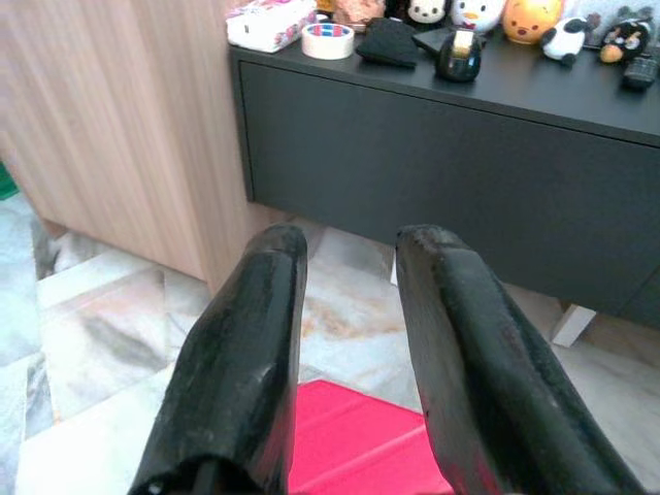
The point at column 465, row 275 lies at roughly 6.8 cm from the camera.
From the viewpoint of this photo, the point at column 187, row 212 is 82.2 cm away.
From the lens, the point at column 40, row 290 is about 104.8 cm away.
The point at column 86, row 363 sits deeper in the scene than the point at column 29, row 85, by 12.7 cm.
